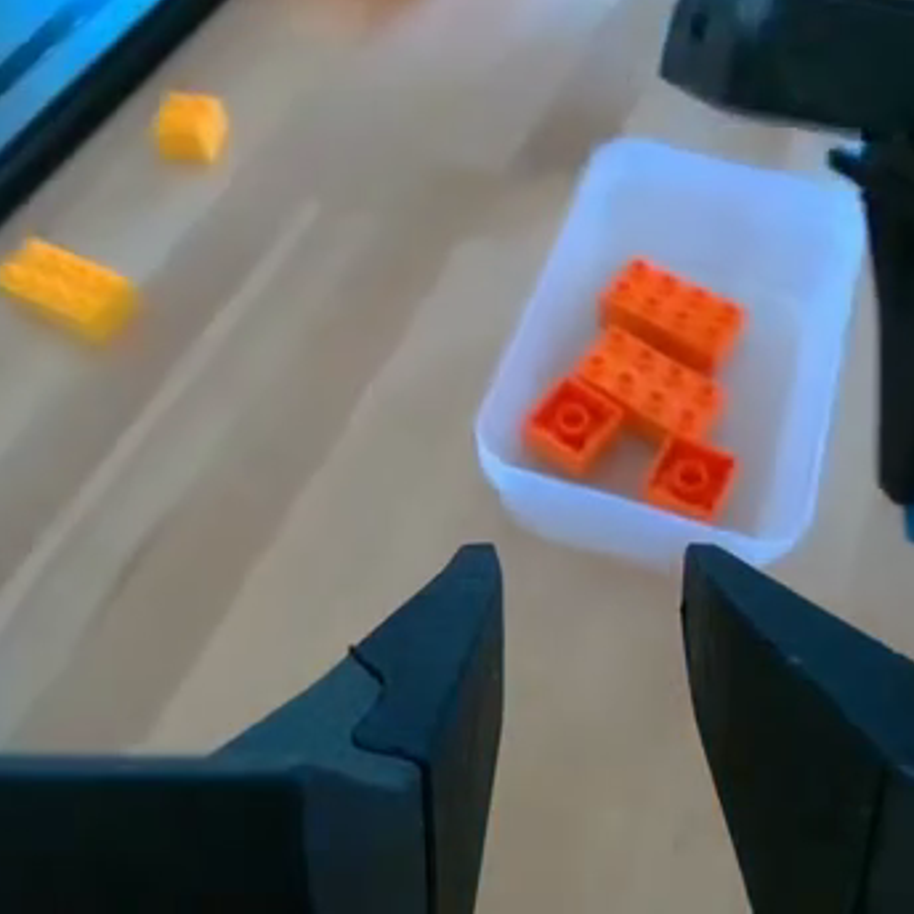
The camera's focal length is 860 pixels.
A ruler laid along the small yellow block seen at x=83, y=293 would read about 7.1 cm.
